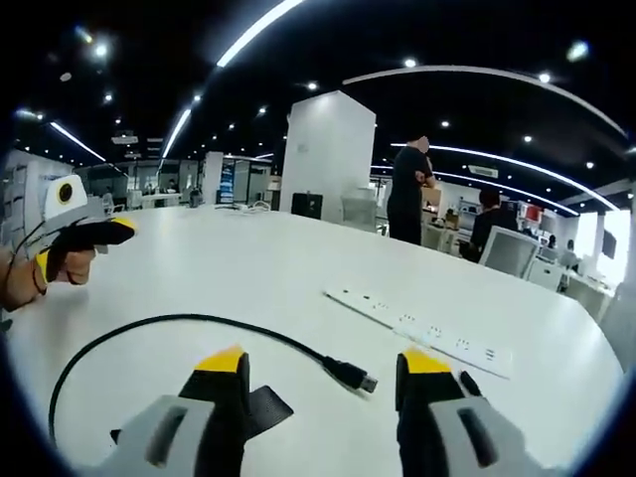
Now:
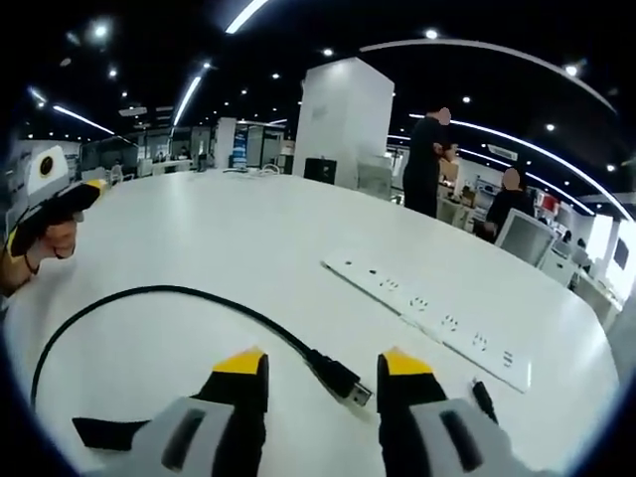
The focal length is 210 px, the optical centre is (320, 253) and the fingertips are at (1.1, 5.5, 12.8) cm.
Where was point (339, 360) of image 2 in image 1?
[348, 361]
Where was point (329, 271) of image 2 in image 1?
[329, 299]
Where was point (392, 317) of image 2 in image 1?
[385, 331]
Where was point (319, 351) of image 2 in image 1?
[331, 357]
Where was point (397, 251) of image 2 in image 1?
[386, 279]
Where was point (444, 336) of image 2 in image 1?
[431, 342]
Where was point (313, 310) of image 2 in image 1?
[320, 329]
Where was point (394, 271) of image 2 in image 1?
[384, 295]
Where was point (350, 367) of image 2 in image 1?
[357, 365]
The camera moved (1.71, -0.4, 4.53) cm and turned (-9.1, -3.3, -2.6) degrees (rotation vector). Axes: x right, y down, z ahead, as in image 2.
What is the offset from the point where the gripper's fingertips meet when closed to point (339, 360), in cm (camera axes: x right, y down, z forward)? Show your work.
Same point in image 1: (348, 361)
Lens distortion: too large to triangulate
Depth: about 13.9 cm
Right of the camera: about 1.4 cm
Down from the camera: about 7.8 cm
Offset = (right, down, depth) - fingertips = (1.4, 7.8, 13.9) - (1.1, 5.5, 12.8) = (0.3, 2.3, 1.1) cm
If I closed now, would that point be between the fingertips? no
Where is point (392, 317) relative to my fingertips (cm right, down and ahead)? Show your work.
Same point in image 1: (385, 331)
Lens distortion: too large to triangulate
Depth: about 19.0 cm
Right of the camera: about 7.0 cm
Down from the camera: about 6.3 cm
Offset = (right, down, depth) - fingertips = (7.0, 6.3, 19.0) - (1.1, 5.5, 12.8) = (5.9, 0.8, 6.2) cm
If I closed now, would that point be between the fingertips? no
